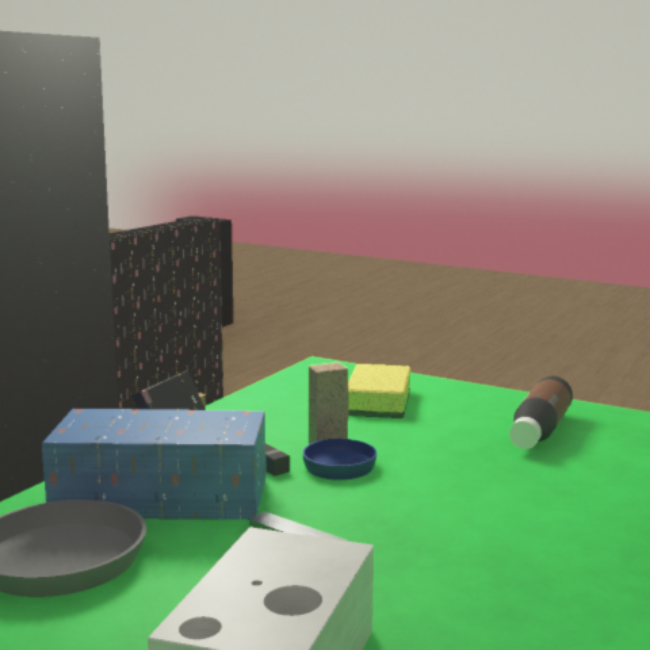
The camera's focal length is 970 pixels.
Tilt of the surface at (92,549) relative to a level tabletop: 0 deg
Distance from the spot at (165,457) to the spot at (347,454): 0.213 m
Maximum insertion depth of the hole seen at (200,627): 0.008 m
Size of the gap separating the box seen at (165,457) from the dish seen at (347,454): 0.040 m
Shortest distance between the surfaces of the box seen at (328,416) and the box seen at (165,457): 0.082 m
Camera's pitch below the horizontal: 14 deg
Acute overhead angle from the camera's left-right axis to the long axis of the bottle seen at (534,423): 65 deg
